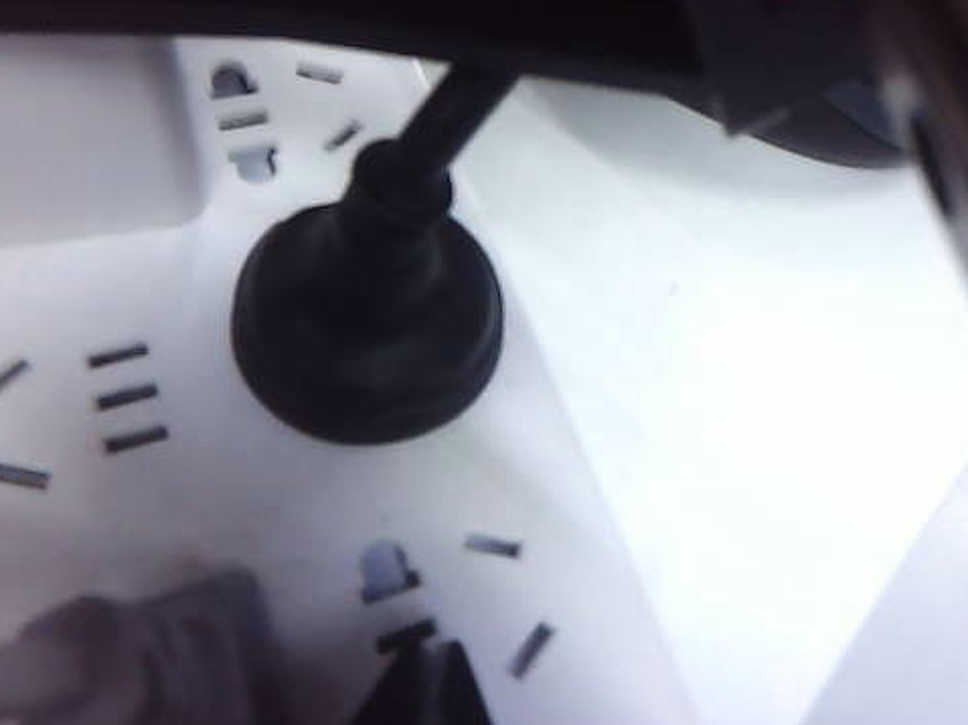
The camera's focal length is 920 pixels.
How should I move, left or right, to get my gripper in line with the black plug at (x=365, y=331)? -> Easy: left.
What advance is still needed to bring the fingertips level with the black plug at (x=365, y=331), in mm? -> 39 millimetres ahead.
